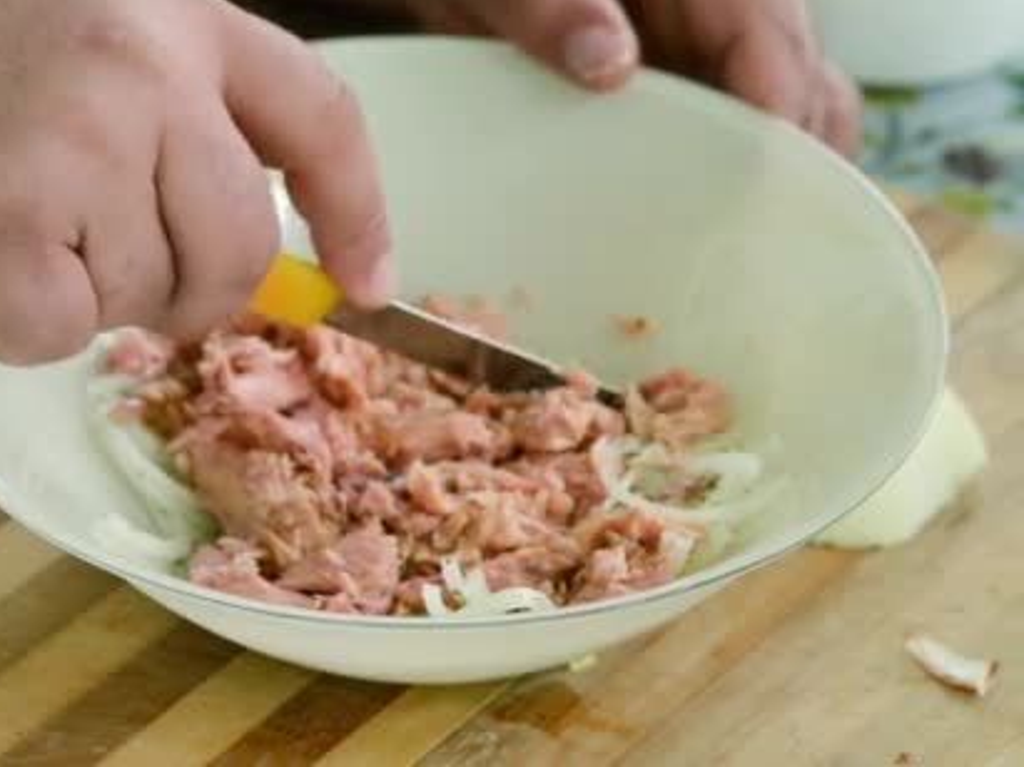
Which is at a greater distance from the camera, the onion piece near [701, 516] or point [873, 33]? point [873, 33]
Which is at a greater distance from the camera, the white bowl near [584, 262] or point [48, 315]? the white bowl near [584, 262]
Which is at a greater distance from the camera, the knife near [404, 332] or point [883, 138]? point [883, 138]
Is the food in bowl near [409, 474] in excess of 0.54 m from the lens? yep
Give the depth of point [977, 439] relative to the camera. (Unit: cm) 80.1 cm
